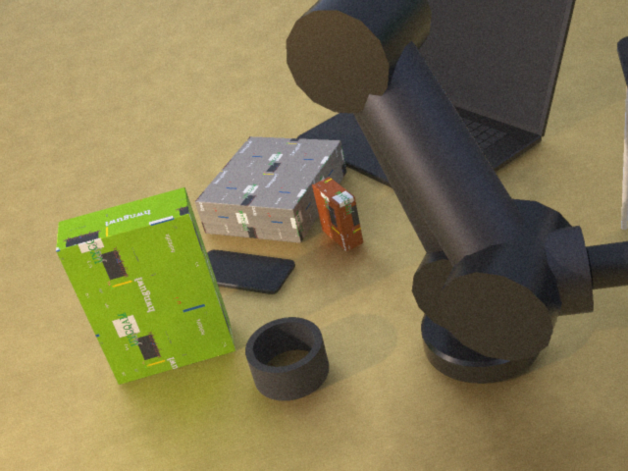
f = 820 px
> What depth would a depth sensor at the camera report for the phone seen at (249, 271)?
That's 1186 mm.
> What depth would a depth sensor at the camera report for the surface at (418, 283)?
That's 899 mm.
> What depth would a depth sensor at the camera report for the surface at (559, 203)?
That's 1190 mm.
